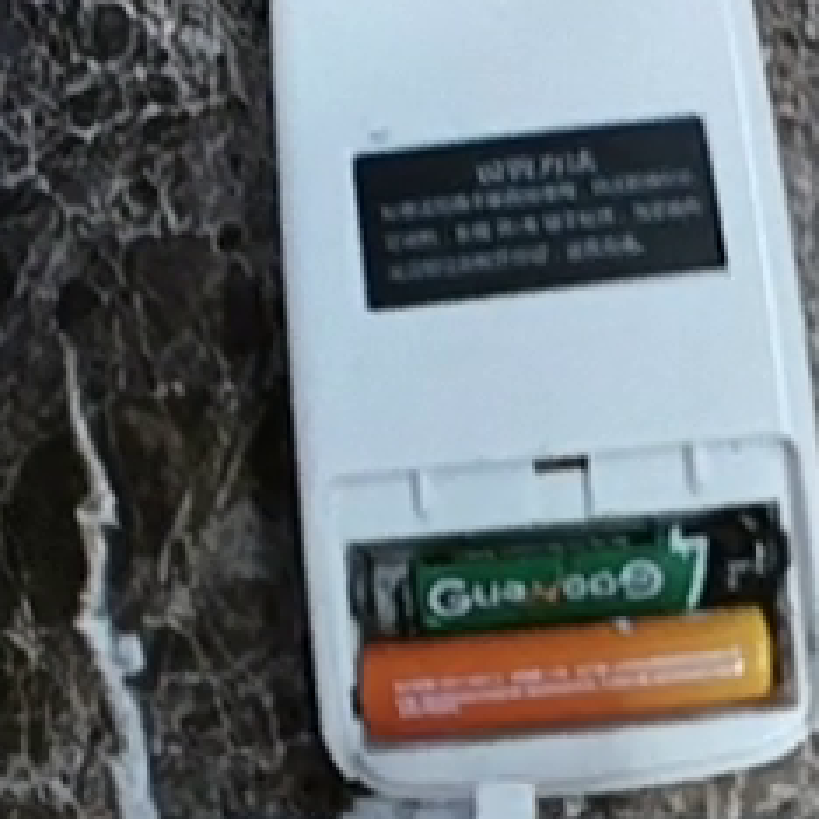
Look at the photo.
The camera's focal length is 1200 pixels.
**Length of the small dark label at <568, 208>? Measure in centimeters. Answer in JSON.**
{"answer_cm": 3.6}

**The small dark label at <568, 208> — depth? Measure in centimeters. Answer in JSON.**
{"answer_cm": 12.1}

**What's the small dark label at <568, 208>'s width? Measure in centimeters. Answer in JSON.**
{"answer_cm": 1.5}

